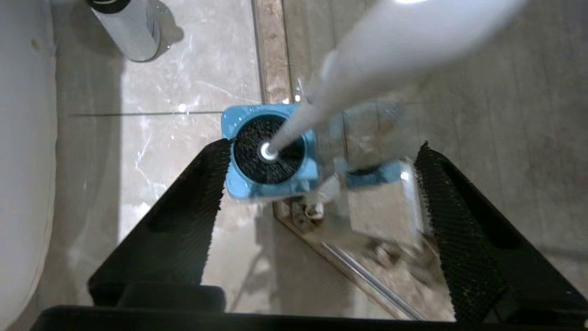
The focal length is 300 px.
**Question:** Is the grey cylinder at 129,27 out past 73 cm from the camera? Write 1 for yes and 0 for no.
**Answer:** 0

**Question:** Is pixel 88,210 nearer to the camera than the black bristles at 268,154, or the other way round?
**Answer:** black bristles at 268,154

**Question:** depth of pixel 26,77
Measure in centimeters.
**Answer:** 37.7

